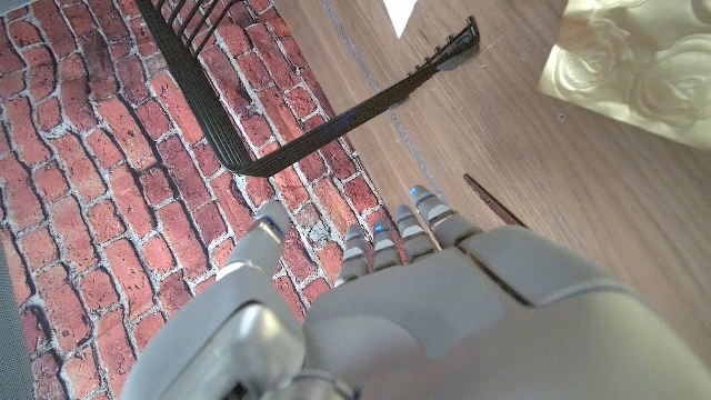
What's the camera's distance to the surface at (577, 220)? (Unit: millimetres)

187 mm.

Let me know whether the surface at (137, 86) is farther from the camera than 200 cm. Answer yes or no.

no

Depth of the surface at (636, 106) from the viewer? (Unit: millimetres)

It's 121 mm away.

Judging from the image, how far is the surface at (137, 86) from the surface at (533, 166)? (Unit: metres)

Best guess: 0.843 m.

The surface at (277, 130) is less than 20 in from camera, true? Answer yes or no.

no

